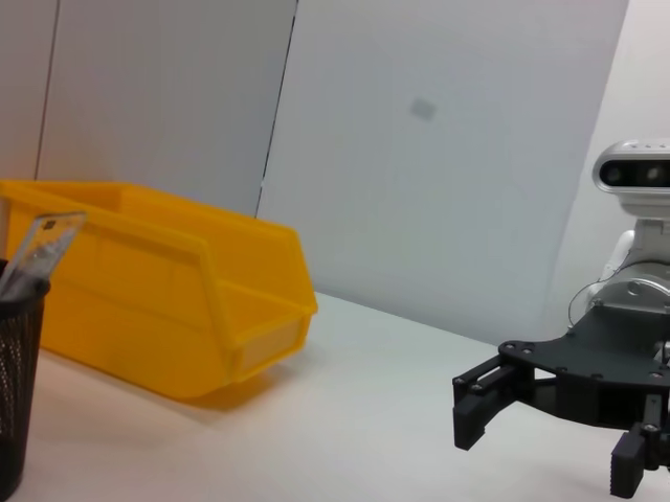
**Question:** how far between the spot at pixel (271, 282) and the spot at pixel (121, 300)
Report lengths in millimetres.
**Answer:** In the real scene, the spot at pixel (271, 282) and the spot at pixel (121, 300) are separated by 133 mm, point to point.

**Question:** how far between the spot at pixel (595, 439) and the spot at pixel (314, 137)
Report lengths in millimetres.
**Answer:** In the real scene, the spot at pixel (595, 439) and the spot at pixel (314, 137) are separated by 504 mm, point to point.

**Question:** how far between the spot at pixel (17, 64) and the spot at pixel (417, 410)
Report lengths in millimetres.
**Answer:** In the real scene, the spot at pixel (17, 64) and the spot at pixel (417, 410) are separated by 404 mm, point to point.

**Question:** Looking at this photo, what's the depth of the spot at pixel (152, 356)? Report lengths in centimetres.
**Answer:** The camera sees the spot at pixel (152, 356) at a depth of 44.7 cm.

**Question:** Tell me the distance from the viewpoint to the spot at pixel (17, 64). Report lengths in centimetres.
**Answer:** The depth of the spot at pixel (17, 64) is 46.4 cm.

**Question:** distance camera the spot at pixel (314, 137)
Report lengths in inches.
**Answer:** The range from the camera to the spot at pixel (314, 137) is 33.7 in.

